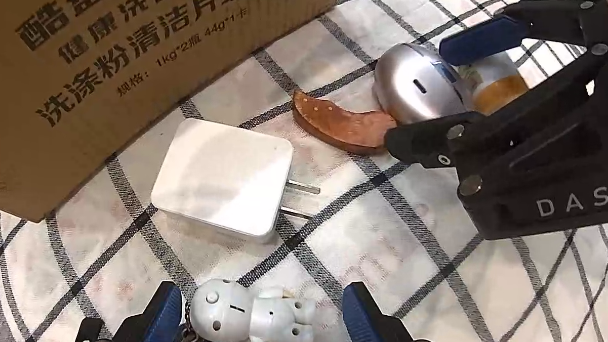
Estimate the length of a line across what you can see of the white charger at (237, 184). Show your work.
Actual size: about 4.5 cm
Edge pixels: (223, 231), (254, 131)
Apparent size = sqrt((254 - 223)^2 + (231 - 131)^2) = 105 px
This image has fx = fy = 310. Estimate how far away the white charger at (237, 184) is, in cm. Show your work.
Distance = focal length * actual size / apparent size = 310 * 4.5 / 105 = 13.3 cm
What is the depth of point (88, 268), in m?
0.14
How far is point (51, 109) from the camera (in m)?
0.10
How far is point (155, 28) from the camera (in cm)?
10.4
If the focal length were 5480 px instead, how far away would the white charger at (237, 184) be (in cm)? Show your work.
Distance = focal length * actual size / apparent size = 5480 * 4.5 / 105 = 234.9 cm
